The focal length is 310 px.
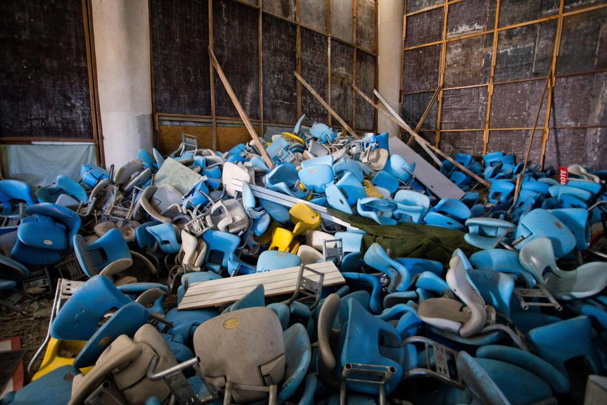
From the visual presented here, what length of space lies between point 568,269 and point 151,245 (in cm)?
380

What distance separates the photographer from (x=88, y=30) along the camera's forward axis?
4488 millimetres

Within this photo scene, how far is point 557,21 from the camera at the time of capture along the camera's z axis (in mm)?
6320

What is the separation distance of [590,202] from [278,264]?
3.93 m

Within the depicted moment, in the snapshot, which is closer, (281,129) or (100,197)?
(100,197)

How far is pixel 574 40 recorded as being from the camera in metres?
6.21

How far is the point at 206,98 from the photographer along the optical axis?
576 cm

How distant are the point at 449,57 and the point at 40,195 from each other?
869 cm

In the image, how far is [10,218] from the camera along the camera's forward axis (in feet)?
10.0

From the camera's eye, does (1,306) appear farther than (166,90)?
No

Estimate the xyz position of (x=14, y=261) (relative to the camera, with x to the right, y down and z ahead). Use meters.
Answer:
(-2.39, 0.49, 2.54)

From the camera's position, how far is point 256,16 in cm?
627

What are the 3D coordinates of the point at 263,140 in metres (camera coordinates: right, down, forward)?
(-0.78, -1.21, 6.01)

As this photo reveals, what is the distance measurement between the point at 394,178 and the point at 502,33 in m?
5.61

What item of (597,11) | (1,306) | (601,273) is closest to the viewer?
(601,273)

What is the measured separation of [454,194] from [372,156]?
141 centimetres

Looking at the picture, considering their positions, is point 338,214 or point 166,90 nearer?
point 338,214

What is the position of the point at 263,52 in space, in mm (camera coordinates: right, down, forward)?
(-842, -3159, 6469)

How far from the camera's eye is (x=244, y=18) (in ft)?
19.9

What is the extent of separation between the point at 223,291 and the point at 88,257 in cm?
108

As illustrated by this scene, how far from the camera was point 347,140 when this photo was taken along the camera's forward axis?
571cm

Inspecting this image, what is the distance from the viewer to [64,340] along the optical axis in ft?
5.42

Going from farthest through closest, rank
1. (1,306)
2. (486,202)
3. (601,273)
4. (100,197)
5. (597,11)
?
(597,11) → (486,202) → (100,197) → (1,306) → (601,273)
